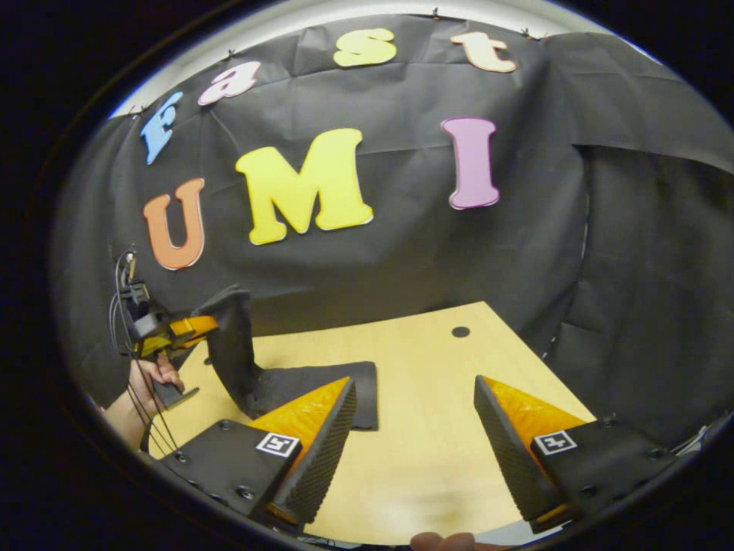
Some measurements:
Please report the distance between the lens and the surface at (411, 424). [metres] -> I'd estimate 0.399m.
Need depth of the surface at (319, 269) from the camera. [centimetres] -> Approximately 70.7cm.
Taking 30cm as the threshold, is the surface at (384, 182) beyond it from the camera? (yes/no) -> Yes.
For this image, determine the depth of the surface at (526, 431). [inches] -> 2.6in, roughly.
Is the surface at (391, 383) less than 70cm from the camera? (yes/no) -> Yes.
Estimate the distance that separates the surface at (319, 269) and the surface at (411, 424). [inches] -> I get 20.3in.
